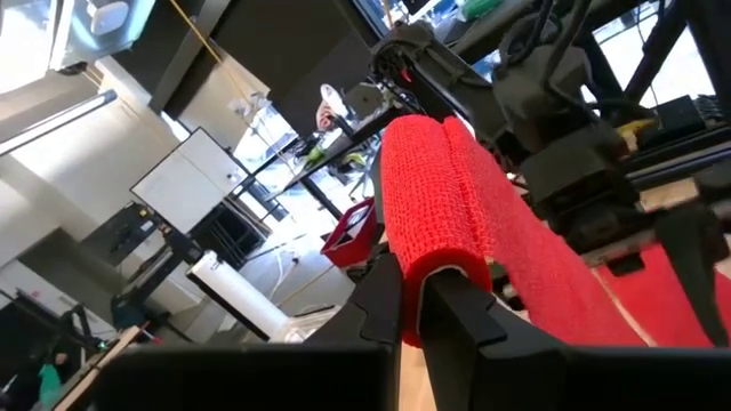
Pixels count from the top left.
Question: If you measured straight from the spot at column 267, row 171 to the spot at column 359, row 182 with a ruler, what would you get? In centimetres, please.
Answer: 150.2

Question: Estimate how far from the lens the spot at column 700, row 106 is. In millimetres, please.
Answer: 577

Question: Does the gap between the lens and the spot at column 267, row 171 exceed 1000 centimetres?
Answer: No.

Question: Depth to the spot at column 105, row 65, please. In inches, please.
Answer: 172.9

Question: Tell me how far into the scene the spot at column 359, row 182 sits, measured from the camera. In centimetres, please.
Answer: 379.6

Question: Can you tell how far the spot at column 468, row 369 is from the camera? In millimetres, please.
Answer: 62

